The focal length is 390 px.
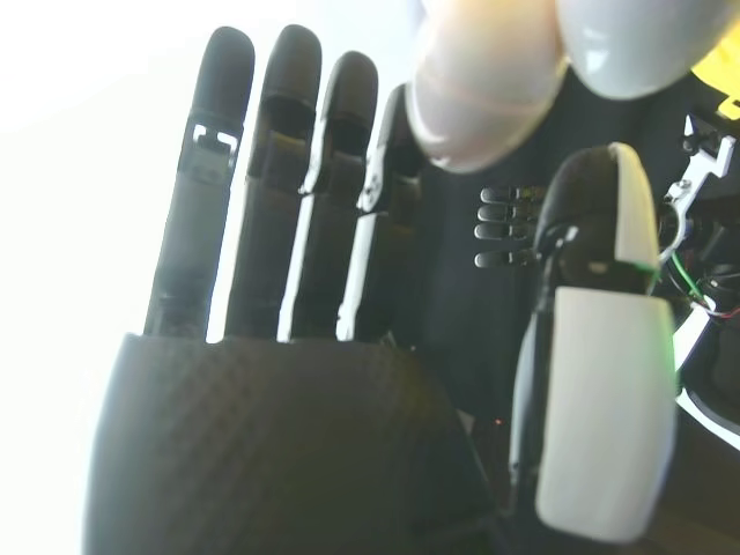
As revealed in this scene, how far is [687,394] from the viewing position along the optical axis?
624 mm

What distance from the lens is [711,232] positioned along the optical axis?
430mm

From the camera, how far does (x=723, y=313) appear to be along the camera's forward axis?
524mm
